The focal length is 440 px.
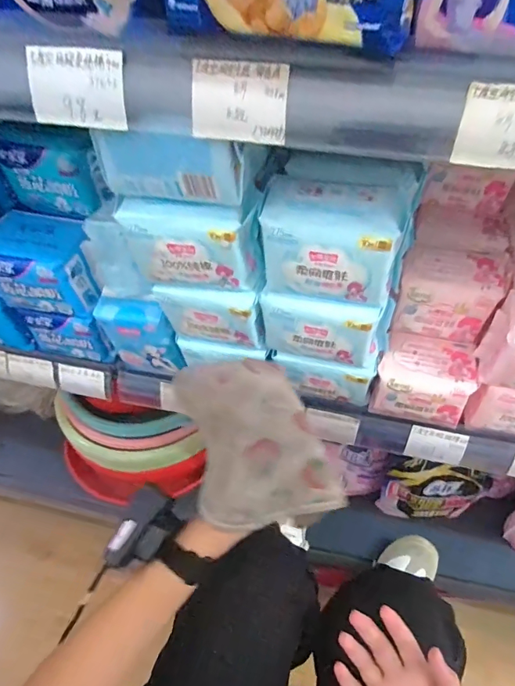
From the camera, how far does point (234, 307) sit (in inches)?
17.69

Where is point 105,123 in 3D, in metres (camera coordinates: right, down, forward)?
(-0.107, -0.152, 0.343)

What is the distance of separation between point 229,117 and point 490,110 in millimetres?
163

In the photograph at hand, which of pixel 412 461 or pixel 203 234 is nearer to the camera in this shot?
pixel 203 234

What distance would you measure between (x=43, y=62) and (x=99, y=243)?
0.614 feet

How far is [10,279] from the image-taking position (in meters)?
0.516

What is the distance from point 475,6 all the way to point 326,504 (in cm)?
33.8

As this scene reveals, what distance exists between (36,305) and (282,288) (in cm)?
30.9

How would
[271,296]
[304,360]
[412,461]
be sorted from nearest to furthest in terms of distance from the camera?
1. [271,296]
2. [304,360]
3. [412,461]

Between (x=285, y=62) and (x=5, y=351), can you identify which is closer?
(x=285, y=62)

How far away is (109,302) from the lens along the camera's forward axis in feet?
1.691

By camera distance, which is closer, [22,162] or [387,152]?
[387,152]

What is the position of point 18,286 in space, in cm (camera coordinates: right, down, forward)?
(-26.8, -5.8, 52.2)

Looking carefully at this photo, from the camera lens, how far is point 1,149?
1.660 feet

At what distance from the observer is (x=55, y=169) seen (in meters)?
0.520

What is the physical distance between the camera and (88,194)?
21.03 inches

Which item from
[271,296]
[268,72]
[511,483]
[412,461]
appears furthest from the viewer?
[511,483]

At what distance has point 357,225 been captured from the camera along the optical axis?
1.199ft

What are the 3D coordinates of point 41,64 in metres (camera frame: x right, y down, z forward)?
(-0.147, -0.187, 0.338)

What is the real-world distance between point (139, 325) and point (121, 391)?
0.127 m

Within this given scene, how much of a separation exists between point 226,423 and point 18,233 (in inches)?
12.96

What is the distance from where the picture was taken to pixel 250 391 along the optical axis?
37.2 centimetres

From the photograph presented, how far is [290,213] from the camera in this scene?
1.228 feet
